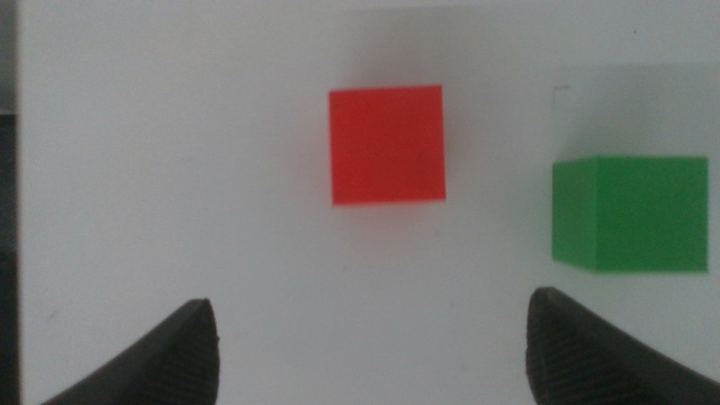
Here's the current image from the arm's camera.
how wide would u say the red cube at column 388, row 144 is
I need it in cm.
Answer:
4.9 centimeters
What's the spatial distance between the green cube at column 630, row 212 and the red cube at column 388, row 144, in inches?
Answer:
4.3 inches
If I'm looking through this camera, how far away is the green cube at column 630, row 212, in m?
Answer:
0.220 meters
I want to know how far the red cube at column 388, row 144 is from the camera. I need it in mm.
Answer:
219 millimeters
